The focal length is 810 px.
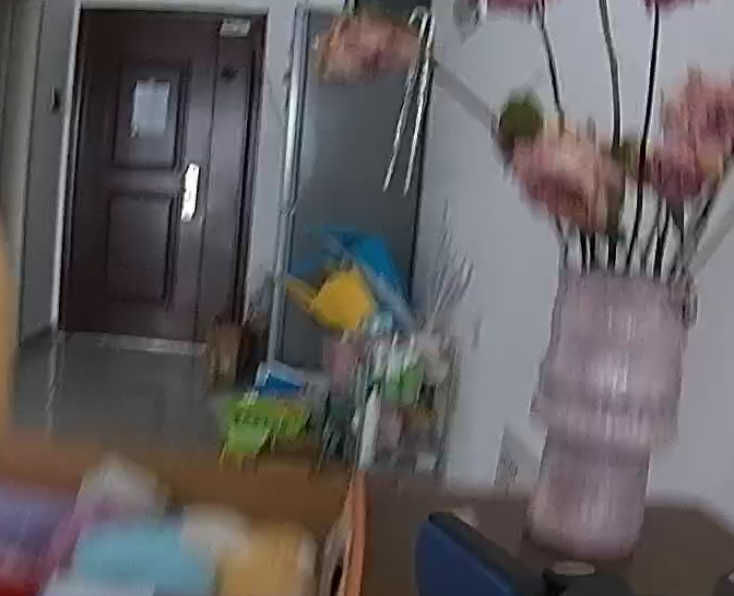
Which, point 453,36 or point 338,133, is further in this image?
point 338,133

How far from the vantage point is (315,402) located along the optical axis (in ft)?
9.84

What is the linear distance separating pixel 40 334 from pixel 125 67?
5.759 feet

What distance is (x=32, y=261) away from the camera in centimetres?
440.2

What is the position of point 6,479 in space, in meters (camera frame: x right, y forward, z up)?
(-0.279, 0.581, -0.143)

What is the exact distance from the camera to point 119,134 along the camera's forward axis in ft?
15.63

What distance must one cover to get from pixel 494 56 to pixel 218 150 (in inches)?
116.67

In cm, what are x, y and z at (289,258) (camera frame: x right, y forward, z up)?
(-30.8, 326.4, 16.0)

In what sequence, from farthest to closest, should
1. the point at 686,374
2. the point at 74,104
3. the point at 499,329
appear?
the point at 74,104 → the point at 499,329 → the point at 686,374

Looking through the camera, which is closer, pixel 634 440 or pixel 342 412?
pixel 634 440

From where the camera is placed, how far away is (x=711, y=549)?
69.5 centimetres

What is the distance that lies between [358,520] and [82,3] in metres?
4.90

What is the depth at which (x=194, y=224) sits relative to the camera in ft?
15.96

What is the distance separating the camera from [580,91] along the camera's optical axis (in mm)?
1476

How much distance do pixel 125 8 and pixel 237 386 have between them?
248.4 cm

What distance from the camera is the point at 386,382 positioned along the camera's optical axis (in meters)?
2.19

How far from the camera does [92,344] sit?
4.75 metres

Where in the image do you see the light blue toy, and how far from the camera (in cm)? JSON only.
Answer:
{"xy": [140, 549], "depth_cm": 43.0}
